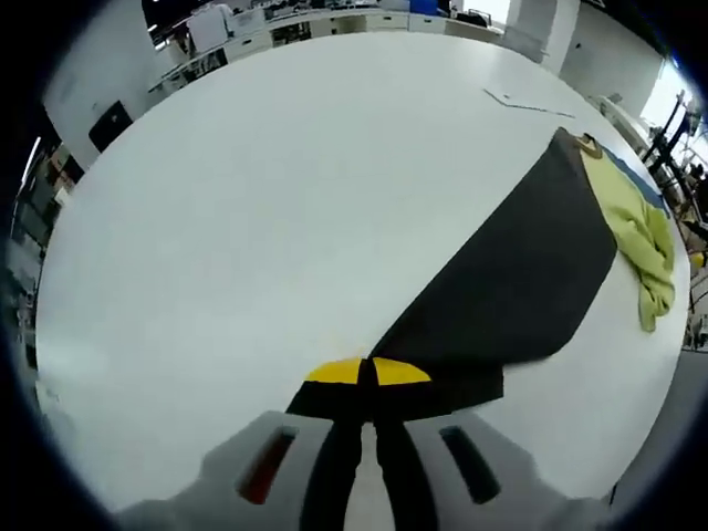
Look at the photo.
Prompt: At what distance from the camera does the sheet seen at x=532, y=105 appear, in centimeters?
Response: 27.3 cm

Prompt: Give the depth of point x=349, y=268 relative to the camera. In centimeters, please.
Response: 14.9 cm

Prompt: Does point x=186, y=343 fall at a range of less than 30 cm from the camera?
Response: yep

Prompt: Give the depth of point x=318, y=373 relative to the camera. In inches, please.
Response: 3.7 in

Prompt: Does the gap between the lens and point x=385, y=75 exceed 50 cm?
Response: nope

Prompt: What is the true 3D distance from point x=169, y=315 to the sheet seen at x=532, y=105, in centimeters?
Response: 58.6 cm

